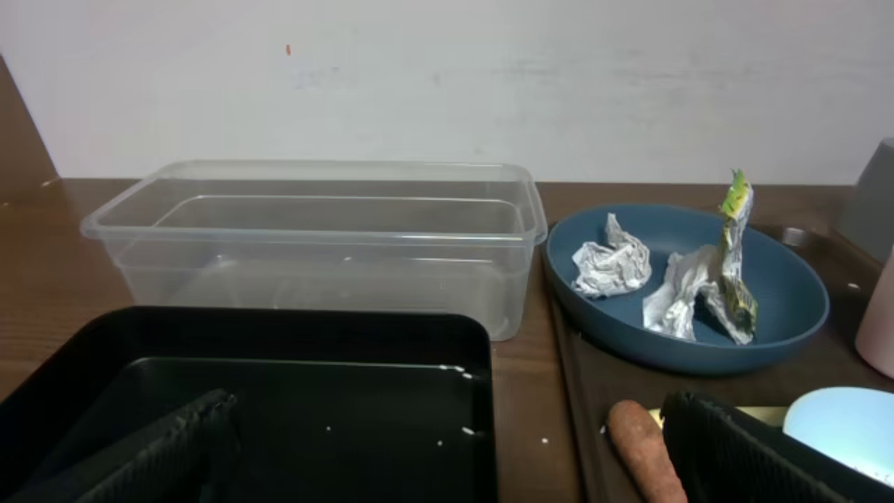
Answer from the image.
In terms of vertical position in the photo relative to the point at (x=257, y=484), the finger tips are further up.
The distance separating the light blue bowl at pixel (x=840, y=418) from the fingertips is 0.261 metres.
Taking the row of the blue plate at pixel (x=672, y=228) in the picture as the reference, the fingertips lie below it.
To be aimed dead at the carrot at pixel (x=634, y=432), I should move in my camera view down.
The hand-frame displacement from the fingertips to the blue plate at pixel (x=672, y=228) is 0.213 metres to the right, 0.098 metres down and 0.330 metres forward.
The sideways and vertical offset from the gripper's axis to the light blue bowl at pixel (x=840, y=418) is 0.209 metres to the right and 0.114 metres down.
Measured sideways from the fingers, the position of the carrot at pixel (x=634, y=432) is 0.102 metres to the right.
